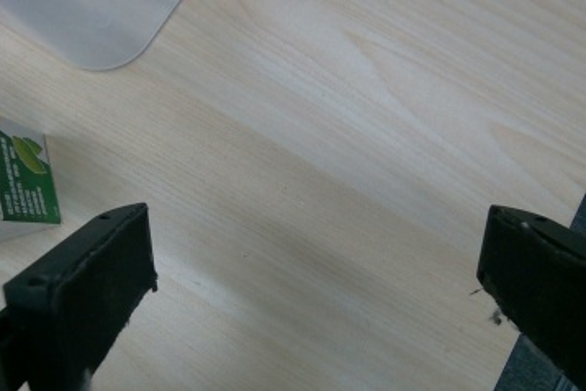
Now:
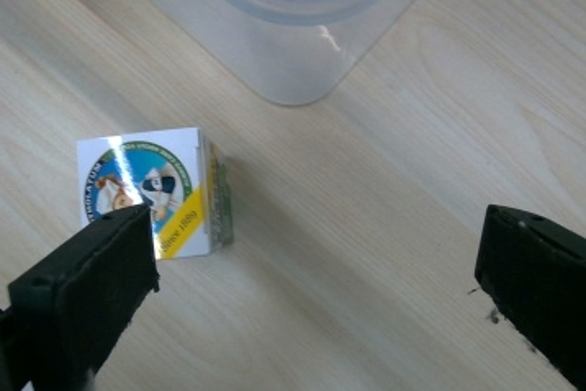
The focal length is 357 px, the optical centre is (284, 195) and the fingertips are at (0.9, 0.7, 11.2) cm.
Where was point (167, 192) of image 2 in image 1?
out of view
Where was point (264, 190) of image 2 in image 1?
[88, 162]
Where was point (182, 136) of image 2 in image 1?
out of view
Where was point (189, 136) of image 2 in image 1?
out of view
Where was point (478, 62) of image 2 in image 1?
out of view
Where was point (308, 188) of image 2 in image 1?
[136, 153]
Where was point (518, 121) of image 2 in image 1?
[347, 48]
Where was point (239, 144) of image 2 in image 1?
[56, 119]
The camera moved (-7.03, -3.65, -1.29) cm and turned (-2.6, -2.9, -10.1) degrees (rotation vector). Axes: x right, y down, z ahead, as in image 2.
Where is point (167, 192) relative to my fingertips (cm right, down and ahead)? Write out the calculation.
Same point in image 1: out of view, so can't triangulate
Depth by eye ~ 12.2 cm
Right of the camera = (x - centre x) * depth / focal length = (167 - 284) * 12.2 / 357 = -4.0 cm
Down from the camera = (y - centre y) * depth / focal length = (192 - 195) * 12.2 / 357 = -0.1 cm
From the fingertips = (right, down, depth) - fingertips = (-4.0, -0.1, 12.2) - (0.9, 0.7, 11.2) = (-4.9, -0.8, 1.0) cm
Between the fingers? maybe
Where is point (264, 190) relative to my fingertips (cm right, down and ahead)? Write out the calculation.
Same point in image 1: (88, 162)
Lens distortion: small
With the camera's turn undone = (88, 162) rotated by (2.6, 2.9, 10.1) degrees = (119, 115)
Parallax in x = 119 - 264 = -145 px
Pixels from centre = 119 - 284 = -165 px
Depth = (focal length * move right - pixels from centre * move ahead) / parallax = (357 * (-7.03) - (-165) * (-1.29)) / (-145) = (-2509.71 - 212.85) / (-145) = -2722.56 / (-145) = 18.8 cm
Right of the camera = (x - centre x) * depth / focal length = (264 - 284) * 18.8 / 357 = -1.1 cm
Down from the camera = (y - centre y) * depth / focal length = (190 - 195) * 18.8 / 357 = -0.3 cm
From the fingertips = (right, down, depth) - fingertips = (-1.1, -0.3, 18.8) - (0.9, 0.7, 11.2) = (-2.0, -1.0, 7.6) cm
Between the fingers? no
